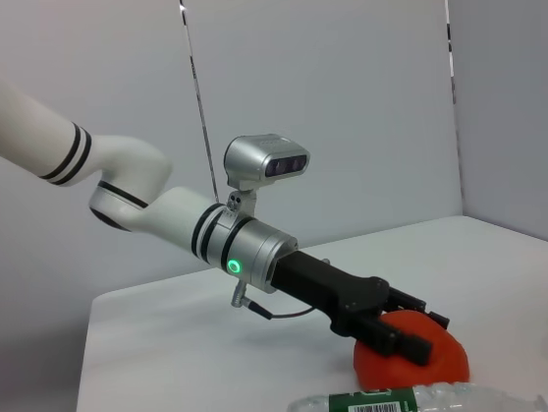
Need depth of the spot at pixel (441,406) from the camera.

364 millimeters

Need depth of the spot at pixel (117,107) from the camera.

852 millimeters

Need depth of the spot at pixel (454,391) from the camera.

378 millimeters

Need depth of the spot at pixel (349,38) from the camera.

911 millimeters

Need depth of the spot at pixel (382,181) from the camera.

968 millimeters

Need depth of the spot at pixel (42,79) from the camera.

824 millimeters

